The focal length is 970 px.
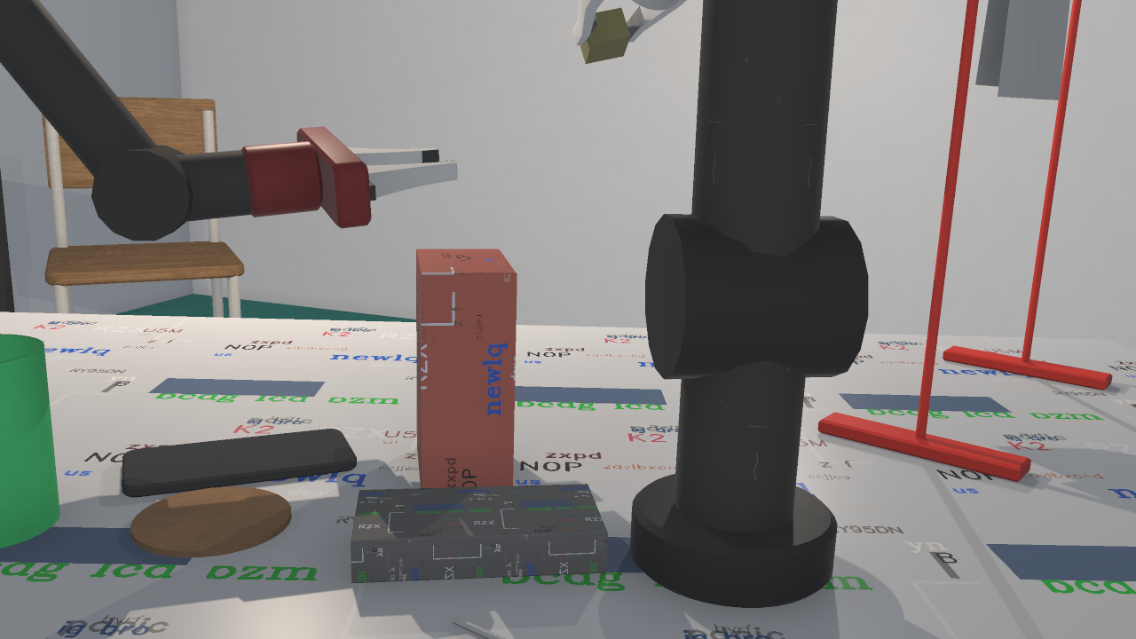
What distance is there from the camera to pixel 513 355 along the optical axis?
0.64 meters

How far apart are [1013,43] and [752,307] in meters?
0.43

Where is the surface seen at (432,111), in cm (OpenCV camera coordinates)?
(-51.1, -78.5, 364.8)

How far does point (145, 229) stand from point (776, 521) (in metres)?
0.49

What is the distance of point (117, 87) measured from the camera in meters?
3.68

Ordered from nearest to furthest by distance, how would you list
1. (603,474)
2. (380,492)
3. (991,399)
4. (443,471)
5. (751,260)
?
(751,260) < (380,492) < (443,471) < (603,474) < (991,399)

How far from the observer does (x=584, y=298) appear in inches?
141.81

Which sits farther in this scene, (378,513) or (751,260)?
(378,513)

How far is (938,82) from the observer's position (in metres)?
3.06

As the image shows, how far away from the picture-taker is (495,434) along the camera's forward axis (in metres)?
0.65

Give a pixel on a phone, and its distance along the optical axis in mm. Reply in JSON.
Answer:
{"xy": [234, 461], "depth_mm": 690}

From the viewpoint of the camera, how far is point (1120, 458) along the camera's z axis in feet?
2.55

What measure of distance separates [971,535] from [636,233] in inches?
113.81

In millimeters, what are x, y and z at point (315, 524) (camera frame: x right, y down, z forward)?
(-161, 130, 615)

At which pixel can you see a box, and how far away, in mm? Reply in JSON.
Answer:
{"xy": [477, 533], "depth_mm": 549}

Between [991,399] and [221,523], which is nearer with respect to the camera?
[221,523]

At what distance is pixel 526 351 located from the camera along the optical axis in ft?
3.41

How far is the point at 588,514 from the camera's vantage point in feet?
1.90

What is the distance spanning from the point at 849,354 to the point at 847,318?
0.079 feet
